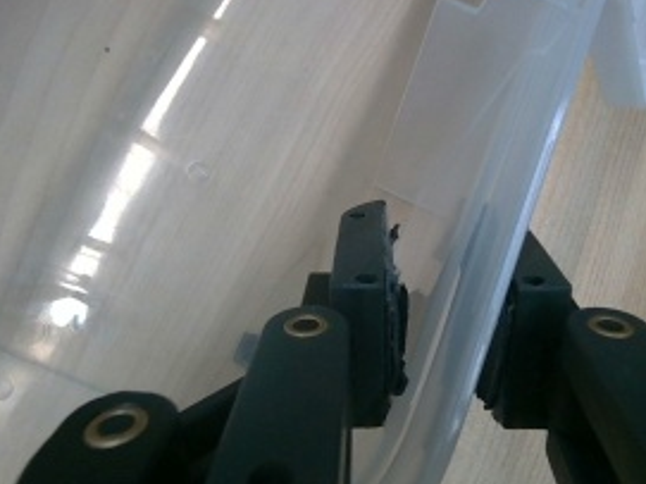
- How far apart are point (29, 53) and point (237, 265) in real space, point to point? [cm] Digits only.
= 9.8
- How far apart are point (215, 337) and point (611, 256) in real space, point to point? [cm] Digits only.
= 13.7
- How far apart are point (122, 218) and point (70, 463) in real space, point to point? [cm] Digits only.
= 12.6
